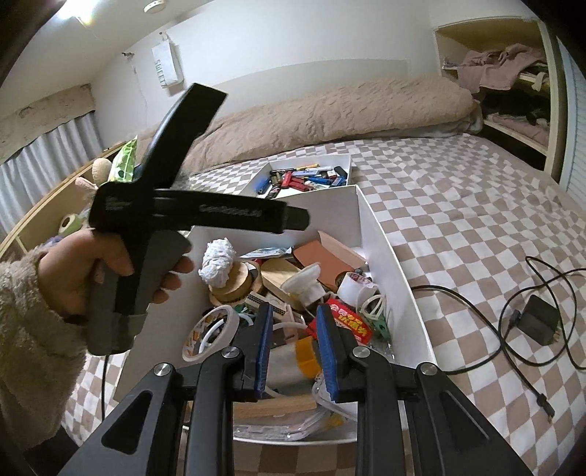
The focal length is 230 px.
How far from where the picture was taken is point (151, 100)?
94.3cm

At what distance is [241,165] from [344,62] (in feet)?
2.552

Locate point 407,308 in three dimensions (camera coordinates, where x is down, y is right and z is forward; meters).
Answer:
(0.045, 0.092, 0.166)

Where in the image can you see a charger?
(539,319)

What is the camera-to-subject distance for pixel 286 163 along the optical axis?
0.689 metres

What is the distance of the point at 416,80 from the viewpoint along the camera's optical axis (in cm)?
76.5

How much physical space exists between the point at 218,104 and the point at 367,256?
11.35 inches

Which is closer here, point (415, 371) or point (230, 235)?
point (415, 371)

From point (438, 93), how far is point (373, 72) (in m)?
0.390

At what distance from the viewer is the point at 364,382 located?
0.066 metres

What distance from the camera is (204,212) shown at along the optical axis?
0.115 meters

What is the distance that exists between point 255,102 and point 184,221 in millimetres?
1209

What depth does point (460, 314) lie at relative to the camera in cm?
23.5

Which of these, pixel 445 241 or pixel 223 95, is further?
pixel 445 241

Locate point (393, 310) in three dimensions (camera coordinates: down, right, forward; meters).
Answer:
(0.059, 0.101, 0.214)

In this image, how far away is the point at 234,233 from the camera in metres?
0.372

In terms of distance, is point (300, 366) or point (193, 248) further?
point (193, 248)

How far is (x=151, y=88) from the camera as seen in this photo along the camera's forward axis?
2.919 ft
